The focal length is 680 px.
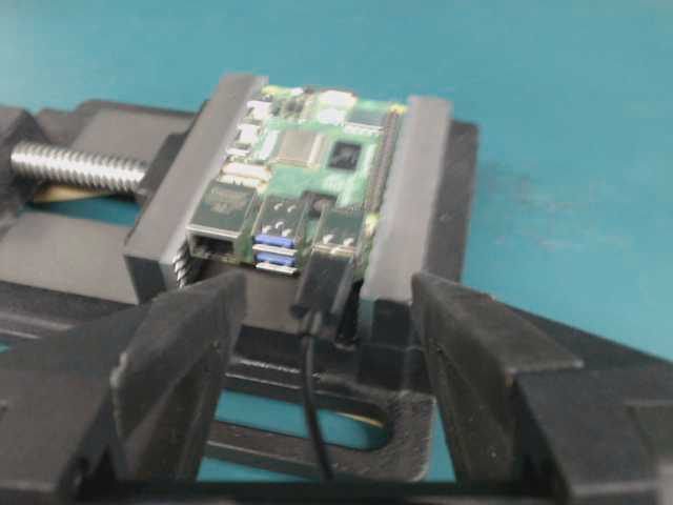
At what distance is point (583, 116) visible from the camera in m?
0.322

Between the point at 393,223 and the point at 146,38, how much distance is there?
21.9cm

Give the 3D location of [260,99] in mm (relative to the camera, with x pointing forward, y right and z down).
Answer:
(242, -25, -56)

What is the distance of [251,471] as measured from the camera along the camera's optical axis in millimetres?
212

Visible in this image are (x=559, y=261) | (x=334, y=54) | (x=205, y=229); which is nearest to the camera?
(x=205, y=229)

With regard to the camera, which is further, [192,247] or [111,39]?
[111,39]

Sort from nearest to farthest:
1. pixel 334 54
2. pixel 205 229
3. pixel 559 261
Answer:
pixel 205 229
pixel 559 261
pixel 334 54

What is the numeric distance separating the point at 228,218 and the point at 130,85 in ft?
0.544

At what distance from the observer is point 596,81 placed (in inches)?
13.36

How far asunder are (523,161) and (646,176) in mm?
51

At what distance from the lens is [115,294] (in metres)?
0.218

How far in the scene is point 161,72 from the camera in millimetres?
338

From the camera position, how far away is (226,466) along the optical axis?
21.4 cm

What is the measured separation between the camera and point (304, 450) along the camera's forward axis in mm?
207

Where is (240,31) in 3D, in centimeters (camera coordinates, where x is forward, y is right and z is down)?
(36.4, -4.8, -12.0)

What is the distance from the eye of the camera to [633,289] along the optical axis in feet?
0.825

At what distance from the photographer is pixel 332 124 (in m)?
0.231

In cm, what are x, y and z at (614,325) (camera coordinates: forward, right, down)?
(24.2, 10.0, 2.4)

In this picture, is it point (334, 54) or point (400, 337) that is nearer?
point (400, 337)

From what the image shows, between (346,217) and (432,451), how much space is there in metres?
0.076

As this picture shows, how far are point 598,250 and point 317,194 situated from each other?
12.4 cm

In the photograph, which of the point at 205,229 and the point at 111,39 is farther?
the point at 111,39

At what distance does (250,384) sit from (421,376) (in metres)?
0.052
